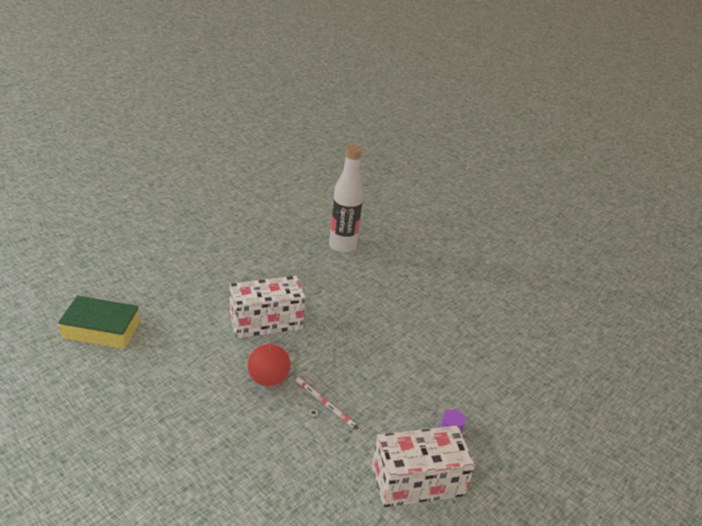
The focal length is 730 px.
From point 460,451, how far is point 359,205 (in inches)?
23.54

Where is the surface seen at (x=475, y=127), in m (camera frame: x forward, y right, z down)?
(2.096, 0.354, -0.387)

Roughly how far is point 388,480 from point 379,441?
5.9 centimetres

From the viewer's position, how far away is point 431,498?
42.37 inches

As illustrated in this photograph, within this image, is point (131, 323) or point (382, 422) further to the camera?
point (131, 323)

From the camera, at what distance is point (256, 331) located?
51.83 inches

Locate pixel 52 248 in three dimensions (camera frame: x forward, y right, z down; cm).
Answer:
(146.3, -59.5, -2.9)

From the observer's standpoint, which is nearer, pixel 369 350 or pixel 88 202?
pixel 369 350

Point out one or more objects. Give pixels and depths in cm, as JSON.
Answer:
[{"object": "sponge", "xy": [99, 322], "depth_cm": 125.4}, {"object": "pencil", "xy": [326, 403], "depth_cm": 120.1}, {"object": "box", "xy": [421, 465], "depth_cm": 103.8}]

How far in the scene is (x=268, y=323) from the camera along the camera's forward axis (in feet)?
4.307

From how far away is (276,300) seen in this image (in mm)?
1287

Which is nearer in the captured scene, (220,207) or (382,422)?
(382,422)

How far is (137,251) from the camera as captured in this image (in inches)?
58.42

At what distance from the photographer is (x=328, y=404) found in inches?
47.22

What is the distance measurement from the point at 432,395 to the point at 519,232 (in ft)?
1.902

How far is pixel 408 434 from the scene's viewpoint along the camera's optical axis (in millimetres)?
1081

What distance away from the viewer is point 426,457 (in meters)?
1.051

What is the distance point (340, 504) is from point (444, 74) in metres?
1.665
